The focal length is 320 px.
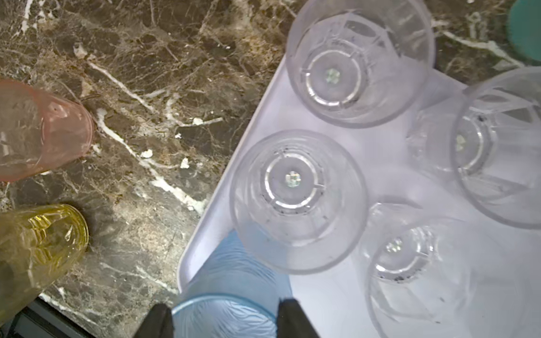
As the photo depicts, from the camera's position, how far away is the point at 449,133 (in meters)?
0.202

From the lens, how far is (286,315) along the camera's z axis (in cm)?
9.0

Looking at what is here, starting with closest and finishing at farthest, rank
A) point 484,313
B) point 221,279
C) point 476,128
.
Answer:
point 221,279, point 484,313, point 476,128

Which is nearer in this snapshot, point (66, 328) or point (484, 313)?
point (484, 313)

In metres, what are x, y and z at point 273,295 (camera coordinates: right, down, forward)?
(0.000, 0.063, 0.182)

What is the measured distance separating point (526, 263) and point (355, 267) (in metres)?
0.131

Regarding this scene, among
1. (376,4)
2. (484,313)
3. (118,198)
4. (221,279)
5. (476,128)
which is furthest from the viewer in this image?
(118,198)

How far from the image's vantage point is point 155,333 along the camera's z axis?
3.14 inches

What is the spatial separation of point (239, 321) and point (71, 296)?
24.9 cm

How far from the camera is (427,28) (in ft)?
0.626

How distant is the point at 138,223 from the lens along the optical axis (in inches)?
11.94

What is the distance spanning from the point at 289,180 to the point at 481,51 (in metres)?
0.185

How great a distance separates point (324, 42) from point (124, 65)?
18.8 cm

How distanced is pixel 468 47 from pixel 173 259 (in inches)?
12.25

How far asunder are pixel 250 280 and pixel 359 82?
0.178 meters

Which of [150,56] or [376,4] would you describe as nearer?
[376,4]

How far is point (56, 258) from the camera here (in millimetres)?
259

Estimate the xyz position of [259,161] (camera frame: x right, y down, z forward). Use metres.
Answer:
(-0.012, -0.007, 0.288)

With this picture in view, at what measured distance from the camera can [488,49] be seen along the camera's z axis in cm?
28.2

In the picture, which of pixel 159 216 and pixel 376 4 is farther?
pixel 159 216

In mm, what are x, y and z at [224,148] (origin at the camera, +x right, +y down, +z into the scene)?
(-44, -18, 294)

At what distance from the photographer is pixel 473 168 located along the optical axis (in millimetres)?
285

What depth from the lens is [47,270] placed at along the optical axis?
0.806ft
